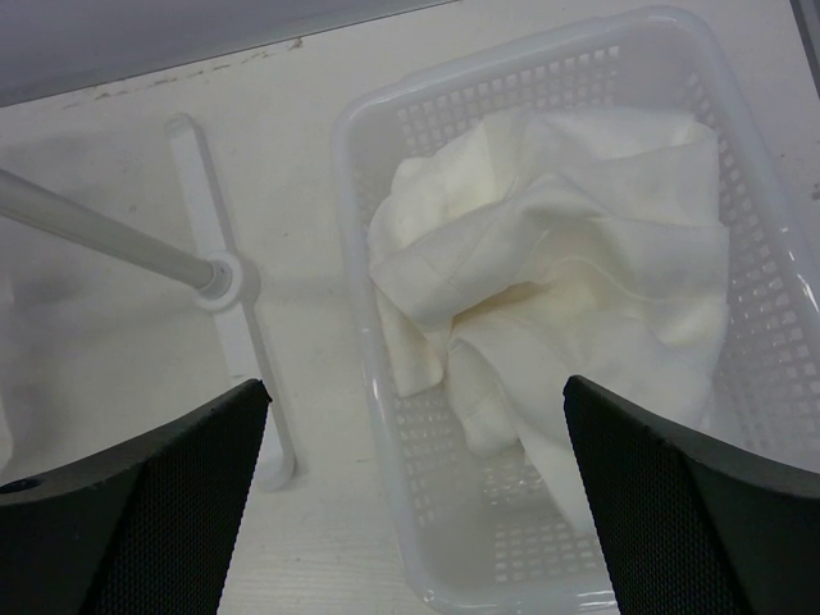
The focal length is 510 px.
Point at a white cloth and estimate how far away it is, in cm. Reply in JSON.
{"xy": [547, 250], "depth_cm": 29.6}
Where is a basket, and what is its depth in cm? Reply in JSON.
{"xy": [488, 545], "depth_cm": 33.4}
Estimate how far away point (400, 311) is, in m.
0.317
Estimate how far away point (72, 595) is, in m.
0.067
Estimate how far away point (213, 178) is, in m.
0.487
